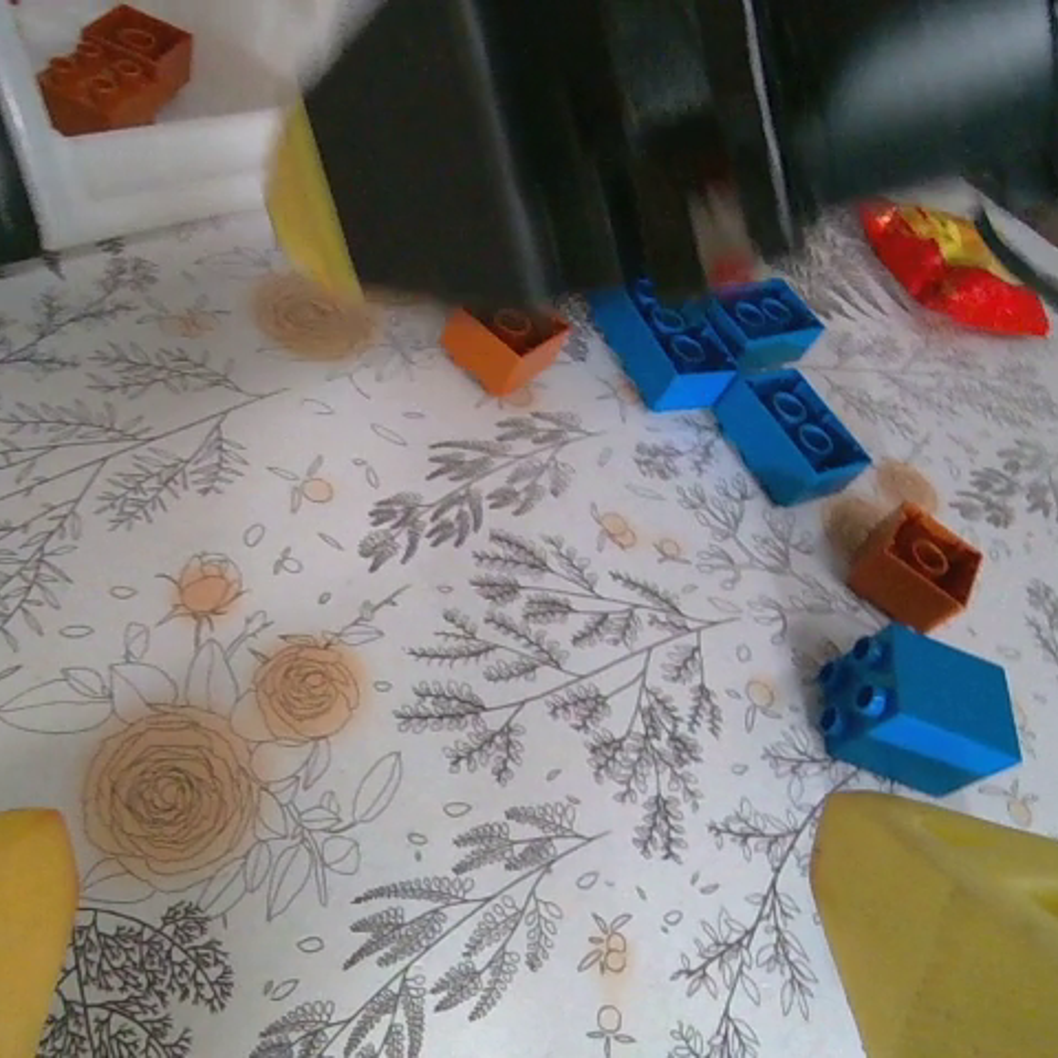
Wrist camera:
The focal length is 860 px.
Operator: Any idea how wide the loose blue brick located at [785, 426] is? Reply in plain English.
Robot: Roughly 0.053 m.
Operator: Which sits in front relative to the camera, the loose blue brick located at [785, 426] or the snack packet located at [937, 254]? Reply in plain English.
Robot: The loose blue brick sits closer.
